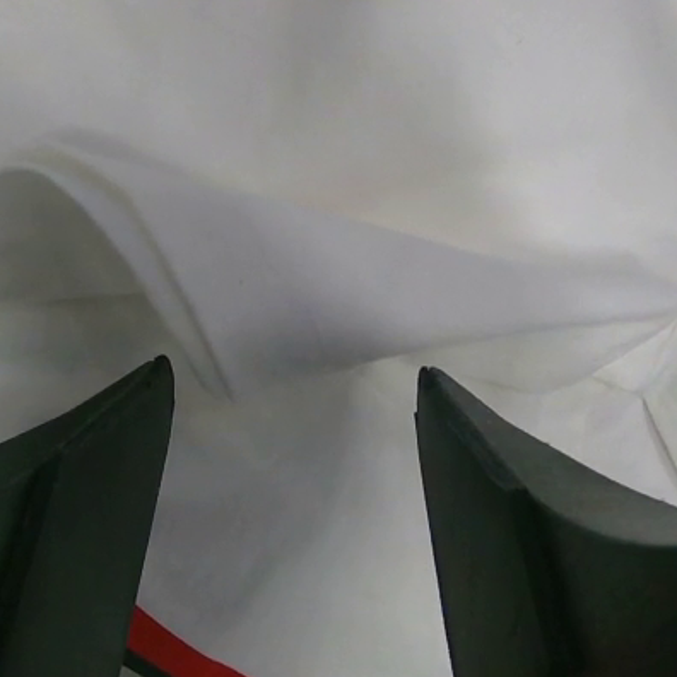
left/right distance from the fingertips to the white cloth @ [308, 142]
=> Right 0.3cm.
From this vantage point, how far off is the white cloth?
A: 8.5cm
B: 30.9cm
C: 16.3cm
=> C: 16.3cm
